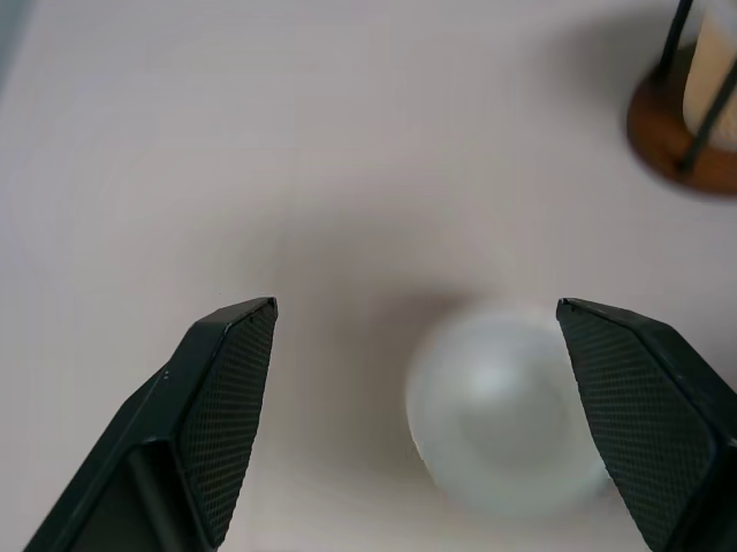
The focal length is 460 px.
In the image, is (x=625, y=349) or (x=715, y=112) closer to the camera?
(x=625, y=349)

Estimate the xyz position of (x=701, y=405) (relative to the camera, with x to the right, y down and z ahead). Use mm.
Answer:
(46, 18, 61)

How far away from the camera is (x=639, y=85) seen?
26.8 cm

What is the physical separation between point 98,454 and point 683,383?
81mm

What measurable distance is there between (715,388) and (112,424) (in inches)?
3.31

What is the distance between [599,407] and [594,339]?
13 mm

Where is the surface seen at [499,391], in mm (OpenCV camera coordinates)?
(62, 54, 215)

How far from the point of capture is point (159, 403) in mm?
62

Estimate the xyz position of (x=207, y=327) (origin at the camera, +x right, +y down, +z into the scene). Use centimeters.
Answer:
(-2.7, 0.8, 7.6)

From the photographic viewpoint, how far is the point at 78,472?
2.22 inches

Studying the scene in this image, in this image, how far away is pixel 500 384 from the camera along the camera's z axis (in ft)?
0.710

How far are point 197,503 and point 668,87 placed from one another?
1.033ft

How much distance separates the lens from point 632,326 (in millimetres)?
77

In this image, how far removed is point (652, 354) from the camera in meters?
0.071

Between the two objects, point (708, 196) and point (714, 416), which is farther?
point (708, 196)

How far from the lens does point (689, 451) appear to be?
2.44 inches

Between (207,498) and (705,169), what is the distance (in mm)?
287

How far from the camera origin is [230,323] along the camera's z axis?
77 mm

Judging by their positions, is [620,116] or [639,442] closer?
[639,442]

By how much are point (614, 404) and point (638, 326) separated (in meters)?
0.015

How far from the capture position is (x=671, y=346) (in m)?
0.071
